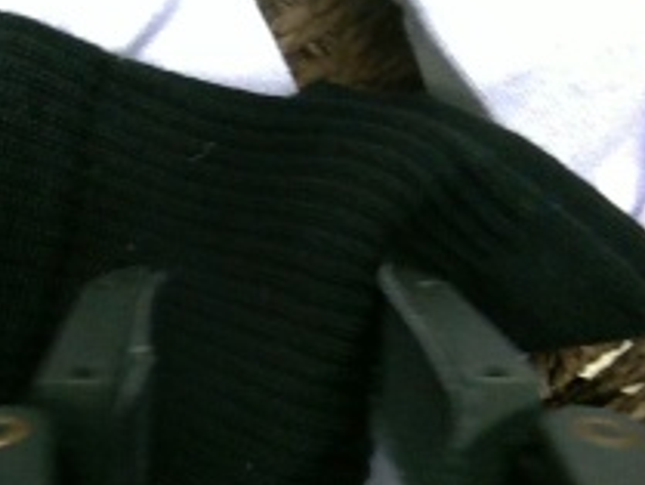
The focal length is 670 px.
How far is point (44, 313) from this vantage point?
0.094 metres

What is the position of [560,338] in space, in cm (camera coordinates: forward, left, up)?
(10.4, -3.3, -1.4)

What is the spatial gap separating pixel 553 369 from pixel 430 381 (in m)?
0.070

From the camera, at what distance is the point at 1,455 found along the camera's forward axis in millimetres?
60

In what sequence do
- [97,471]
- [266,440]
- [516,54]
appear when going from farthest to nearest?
[516,54], [266,440], [97,471]

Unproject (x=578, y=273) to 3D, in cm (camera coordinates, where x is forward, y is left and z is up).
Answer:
(9.9, -3.4, -0.4)

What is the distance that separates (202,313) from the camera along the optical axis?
0.311 ft

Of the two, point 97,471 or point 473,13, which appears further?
point 473,13

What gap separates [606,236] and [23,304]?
0.272 feet

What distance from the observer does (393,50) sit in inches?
5.18

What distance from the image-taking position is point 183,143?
0.096 meters

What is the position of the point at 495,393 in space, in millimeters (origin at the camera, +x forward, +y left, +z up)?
(73, -17, -16)

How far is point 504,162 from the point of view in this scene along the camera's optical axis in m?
0.095

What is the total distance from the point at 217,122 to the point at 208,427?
0.143 ft

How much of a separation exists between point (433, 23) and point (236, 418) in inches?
2.63

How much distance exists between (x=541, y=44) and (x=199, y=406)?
7.8cm

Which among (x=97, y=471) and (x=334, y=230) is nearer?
(x=97, y=471)

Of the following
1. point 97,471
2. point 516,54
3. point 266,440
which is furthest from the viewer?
point 516,54

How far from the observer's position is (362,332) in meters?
0.094

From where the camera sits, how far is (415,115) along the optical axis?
93 mm

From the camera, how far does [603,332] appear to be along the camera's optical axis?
10.3 cm
